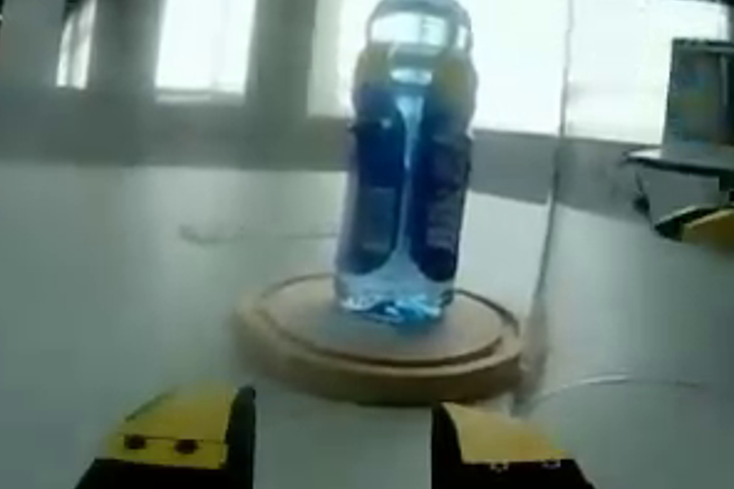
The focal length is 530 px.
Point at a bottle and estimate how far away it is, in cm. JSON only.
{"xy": [415, 80], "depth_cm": 26.4}
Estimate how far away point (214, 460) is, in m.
0.08
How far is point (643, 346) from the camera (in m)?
0.32
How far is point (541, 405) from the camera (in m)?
0.24
